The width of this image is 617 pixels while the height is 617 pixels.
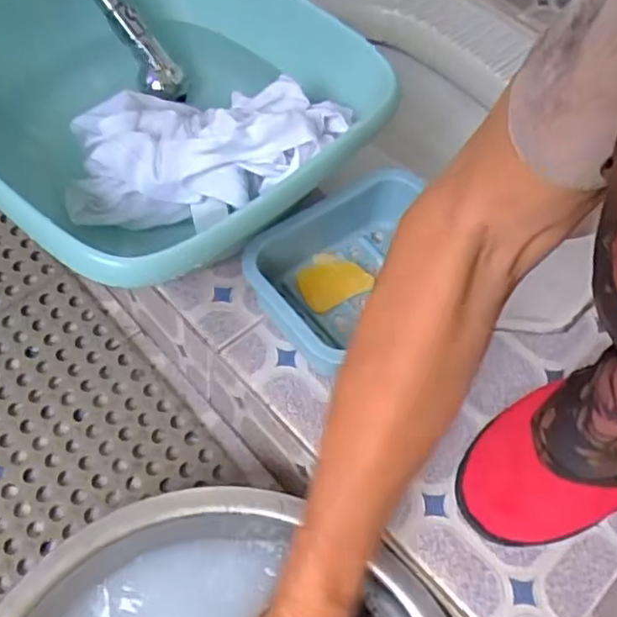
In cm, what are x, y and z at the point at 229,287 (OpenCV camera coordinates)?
(-6.4, -1.7, 53.2)

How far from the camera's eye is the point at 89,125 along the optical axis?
52.2 cm

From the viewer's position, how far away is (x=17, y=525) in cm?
50.7

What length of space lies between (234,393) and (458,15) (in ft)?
1.777

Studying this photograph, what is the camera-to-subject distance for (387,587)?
0.450 meters

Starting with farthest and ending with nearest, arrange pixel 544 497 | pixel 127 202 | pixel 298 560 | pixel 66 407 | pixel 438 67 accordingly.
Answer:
1. pixel 438 67
2. pixel 66 407
3. pixel 127 202
4. pixel 544 497
5. pixel 298 560

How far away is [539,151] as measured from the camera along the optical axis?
0.897 feet

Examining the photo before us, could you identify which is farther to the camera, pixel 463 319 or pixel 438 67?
pixel 438 67

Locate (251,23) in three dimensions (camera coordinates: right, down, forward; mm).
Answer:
(-52, -258, 588)

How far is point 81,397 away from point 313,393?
217mm

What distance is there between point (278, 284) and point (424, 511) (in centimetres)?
20.7

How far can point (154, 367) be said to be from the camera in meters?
0.599

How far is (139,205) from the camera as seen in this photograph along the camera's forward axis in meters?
0.510

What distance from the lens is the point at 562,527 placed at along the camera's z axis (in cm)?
45.1

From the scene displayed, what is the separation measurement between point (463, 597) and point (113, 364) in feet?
1.126

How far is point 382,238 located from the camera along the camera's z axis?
58.5 cm

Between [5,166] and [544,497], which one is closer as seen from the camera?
[544,497]

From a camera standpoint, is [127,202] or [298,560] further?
[127,202]

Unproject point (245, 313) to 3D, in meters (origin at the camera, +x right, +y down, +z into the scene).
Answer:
(-0.050, 0.004, 0.523)

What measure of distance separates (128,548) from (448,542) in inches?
8.73

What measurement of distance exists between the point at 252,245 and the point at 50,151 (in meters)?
0.228

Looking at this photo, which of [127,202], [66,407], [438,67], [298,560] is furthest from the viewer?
[438,67]

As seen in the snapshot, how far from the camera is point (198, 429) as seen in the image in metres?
0.573
